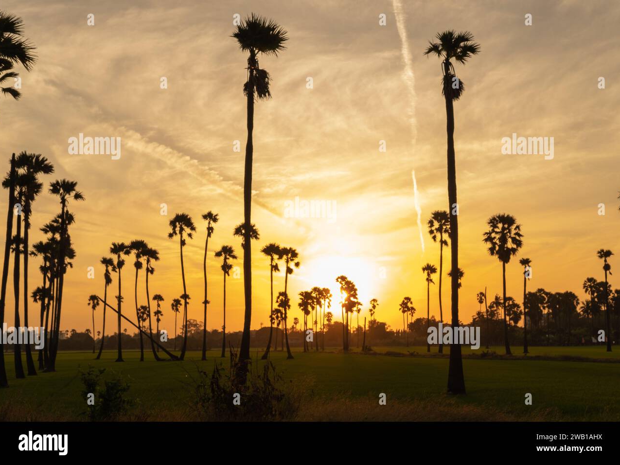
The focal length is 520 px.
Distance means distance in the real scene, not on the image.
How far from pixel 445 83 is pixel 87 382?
25.6 m

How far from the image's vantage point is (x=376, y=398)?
24.2 meters

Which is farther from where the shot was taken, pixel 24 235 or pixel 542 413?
pixel 24 235

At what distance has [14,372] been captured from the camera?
63455 mm

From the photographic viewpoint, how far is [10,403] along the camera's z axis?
1655 centimetres

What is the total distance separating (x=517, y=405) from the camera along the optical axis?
25106mm

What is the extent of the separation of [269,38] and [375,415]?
68.0 feet

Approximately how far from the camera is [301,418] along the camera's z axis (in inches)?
576

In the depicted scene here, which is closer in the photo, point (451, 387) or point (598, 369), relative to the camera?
point (451, 387)

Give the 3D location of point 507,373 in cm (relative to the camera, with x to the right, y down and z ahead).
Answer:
(1782, 1274, 4693)

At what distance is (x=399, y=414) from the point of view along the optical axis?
14.9 m

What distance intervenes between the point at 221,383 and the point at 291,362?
64.1m

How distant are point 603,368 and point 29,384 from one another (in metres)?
54.3

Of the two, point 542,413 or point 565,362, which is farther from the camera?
point 565,362

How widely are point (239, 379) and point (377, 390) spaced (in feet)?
65.2

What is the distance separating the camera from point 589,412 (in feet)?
74.6

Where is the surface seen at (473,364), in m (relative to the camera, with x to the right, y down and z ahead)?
(19.88, 16.00, 63.27)

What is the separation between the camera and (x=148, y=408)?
19878 mm

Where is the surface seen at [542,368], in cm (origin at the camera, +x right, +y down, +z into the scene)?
(2376, 1391, 5305)

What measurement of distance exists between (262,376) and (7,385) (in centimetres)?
3156

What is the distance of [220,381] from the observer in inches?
742
